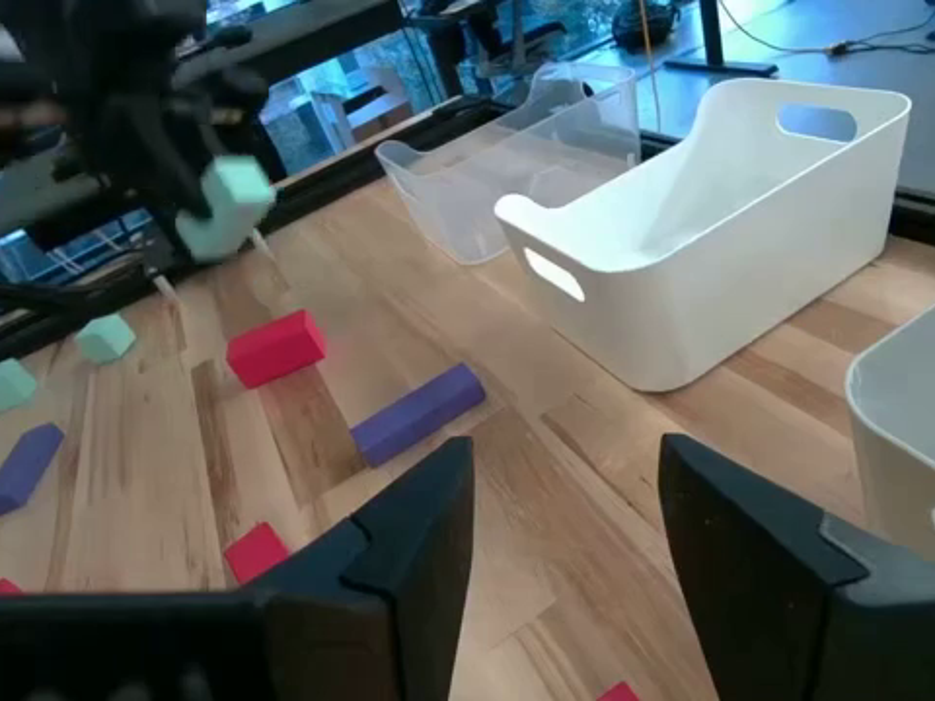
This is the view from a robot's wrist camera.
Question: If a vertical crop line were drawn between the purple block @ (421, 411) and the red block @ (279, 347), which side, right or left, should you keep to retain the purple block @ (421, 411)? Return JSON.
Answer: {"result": "right"}

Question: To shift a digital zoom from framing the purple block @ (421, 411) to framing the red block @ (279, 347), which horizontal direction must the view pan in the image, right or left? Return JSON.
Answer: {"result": "left"}

